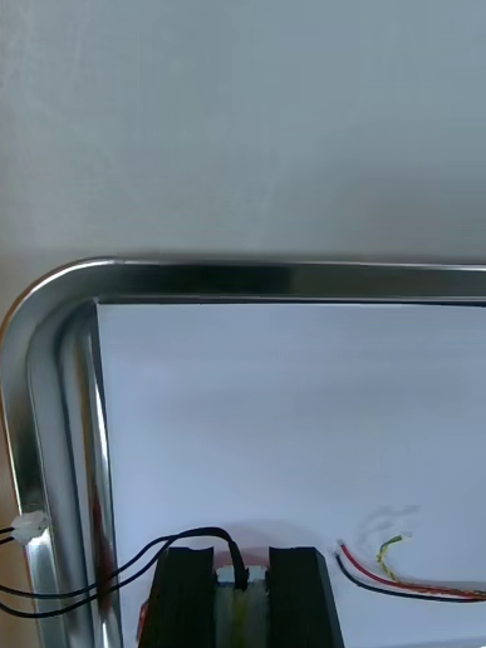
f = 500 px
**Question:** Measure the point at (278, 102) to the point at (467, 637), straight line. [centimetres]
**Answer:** 29.8 centimetres

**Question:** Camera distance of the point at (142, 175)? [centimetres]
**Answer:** 16.6 centimetres

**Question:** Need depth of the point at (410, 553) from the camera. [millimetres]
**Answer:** 243 millimetres

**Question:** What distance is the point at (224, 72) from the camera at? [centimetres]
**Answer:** 15.7 centimetres

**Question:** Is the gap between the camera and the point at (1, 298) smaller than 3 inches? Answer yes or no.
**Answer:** no

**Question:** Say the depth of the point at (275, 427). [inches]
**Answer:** 8.1 inches

